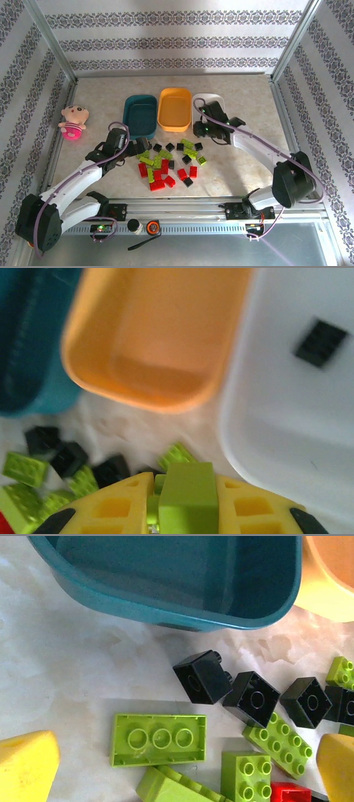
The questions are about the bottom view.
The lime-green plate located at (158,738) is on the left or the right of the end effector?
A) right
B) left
B
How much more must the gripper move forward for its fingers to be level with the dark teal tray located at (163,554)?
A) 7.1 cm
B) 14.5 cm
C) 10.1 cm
B
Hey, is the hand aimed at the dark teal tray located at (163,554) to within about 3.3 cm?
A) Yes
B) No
B
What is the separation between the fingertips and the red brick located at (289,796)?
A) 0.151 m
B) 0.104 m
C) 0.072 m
A
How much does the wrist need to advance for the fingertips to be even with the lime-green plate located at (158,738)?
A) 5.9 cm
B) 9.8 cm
A
